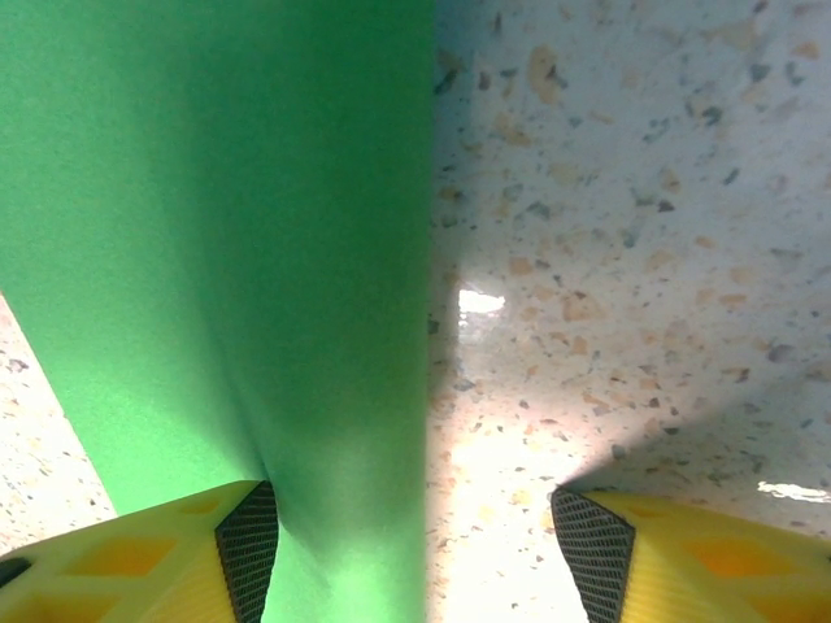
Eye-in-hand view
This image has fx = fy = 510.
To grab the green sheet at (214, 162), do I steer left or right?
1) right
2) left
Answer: 2)
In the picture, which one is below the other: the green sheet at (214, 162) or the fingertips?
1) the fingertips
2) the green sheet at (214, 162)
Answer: 1)
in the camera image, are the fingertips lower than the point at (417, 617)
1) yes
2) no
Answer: 2)
